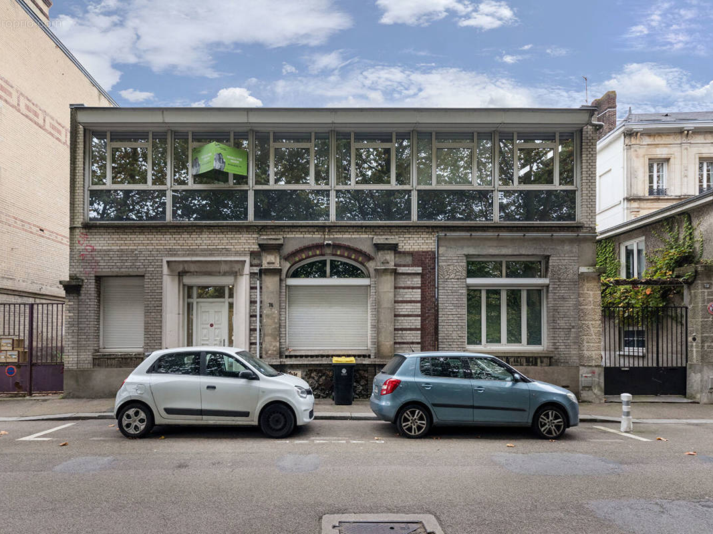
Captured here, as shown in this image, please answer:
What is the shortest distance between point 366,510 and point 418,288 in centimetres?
825

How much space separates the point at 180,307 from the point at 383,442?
714 cm

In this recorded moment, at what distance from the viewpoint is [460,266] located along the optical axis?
13.6 meters

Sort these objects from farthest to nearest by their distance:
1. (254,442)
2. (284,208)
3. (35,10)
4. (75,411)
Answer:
(35,10), (284,208), (75,411), (254,442)

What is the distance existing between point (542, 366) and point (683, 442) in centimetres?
431

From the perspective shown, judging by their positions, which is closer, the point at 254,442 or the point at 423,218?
the point at 254,442

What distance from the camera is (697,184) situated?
25.2 metres

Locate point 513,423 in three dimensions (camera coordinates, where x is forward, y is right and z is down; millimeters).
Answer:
(9275, 2745, 2739)

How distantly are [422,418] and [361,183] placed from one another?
22.3 ft

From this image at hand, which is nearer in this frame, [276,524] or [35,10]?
[276,524]

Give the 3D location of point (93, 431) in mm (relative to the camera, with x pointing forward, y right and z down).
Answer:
(9772, -4916, 3082)

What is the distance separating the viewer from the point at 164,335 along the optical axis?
13.1m

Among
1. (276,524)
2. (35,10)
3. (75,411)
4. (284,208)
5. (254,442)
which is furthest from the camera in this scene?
(35,10)

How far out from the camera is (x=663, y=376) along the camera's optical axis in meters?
14.0

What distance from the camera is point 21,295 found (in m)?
16.5

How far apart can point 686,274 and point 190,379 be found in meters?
12.8

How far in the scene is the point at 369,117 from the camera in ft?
43.6

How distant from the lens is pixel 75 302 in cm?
1321

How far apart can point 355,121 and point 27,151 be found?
11.9m

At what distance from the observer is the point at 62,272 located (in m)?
19.8

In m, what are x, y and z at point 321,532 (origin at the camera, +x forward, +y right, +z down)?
(5.09, -0.34, 2.57)

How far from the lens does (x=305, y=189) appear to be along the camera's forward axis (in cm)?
1370

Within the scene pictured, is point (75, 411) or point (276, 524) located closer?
point (276, 524)
